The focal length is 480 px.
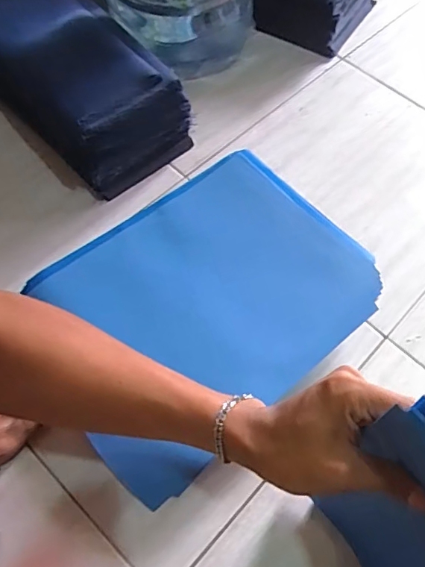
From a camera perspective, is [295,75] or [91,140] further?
[295,75]

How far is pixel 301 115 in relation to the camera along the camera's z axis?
818 millimetres

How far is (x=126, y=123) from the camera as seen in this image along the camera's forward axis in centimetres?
68.7

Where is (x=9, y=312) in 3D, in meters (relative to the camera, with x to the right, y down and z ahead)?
(-0.132, 0.018, 0.356)

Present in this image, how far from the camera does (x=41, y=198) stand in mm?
789

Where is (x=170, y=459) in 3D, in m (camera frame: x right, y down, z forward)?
(-0.037, 0.184, 0.527)

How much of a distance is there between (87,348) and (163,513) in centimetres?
30.3

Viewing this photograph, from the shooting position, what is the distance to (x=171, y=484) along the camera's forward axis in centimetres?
53.4

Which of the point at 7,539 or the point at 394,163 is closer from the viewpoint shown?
the point at 7,539

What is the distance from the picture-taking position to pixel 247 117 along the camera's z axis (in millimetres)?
817

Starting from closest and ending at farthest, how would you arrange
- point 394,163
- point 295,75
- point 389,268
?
point 389,268, point 394,163, point 295,75

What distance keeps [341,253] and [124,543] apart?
0.425m

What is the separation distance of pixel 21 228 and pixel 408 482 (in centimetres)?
67.6

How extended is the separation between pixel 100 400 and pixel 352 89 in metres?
0.733

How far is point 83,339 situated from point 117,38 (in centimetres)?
56.2

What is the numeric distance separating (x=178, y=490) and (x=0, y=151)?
60.0cm

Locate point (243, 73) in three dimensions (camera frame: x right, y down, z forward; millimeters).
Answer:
(67, -392, 886)

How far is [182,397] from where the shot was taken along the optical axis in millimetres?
335

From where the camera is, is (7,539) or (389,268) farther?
(389,268)

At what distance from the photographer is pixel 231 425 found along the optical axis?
1.047ft

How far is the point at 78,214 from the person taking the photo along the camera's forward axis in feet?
2.520

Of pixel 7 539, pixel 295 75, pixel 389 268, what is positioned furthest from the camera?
pixel 295 75

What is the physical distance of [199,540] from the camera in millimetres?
545
